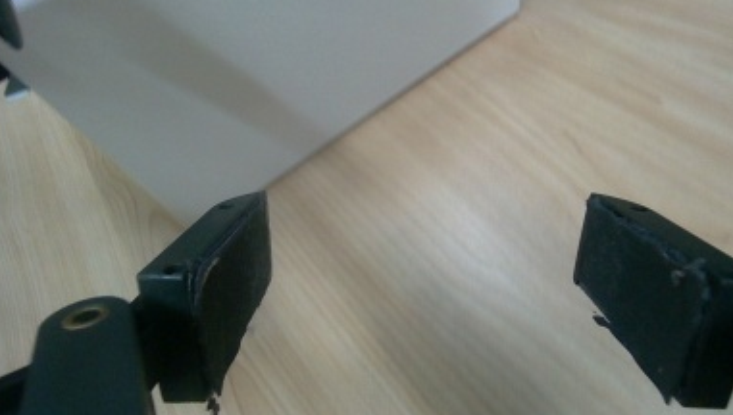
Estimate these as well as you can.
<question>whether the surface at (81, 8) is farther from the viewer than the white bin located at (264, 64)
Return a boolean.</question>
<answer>False</answer>
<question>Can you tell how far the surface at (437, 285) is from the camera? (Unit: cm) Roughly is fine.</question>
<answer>Close to 21 cm.</answer>
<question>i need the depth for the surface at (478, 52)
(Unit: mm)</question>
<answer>I'd estimate 295 mm.</answer>
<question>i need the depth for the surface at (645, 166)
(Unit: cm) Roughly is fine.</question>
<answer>It's 22 cm away.</answer>
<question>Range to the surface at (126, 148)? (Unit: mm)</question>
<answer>It's roughly 194 mm from the lens.</answer>
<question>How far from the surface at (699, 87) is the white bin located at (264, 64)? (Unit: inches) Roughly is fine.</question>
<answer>About 10 in apart.</answer>
